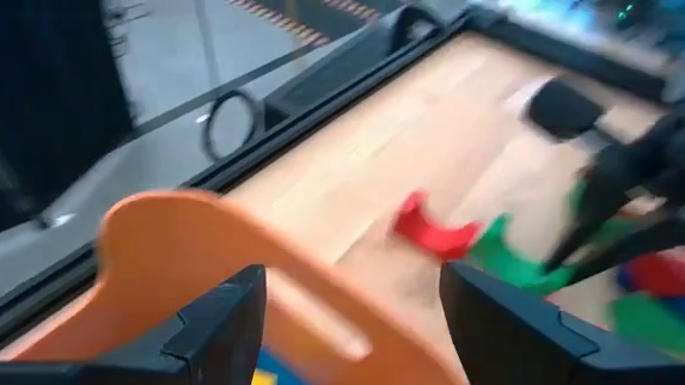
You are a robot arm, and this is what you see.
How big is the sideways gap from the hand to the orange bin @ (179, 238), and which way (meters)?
Left: 0.075 meters
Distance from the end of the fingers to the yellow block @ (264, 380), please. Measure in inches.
~5.0 inches
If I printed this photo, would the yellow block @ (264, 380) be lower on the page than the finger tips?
Yes
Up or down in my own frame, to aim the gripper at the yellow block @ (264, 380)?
Down
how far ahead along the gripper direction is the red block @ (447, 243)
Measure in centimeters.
~18.7 centimeters
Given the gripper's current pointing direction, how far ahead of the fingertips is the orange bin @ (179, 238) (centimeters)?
~7.6 centimeters
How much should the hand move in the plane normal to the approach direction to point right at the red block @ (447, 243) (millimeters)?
Right: 96 millimeters, down: 68 millimeters
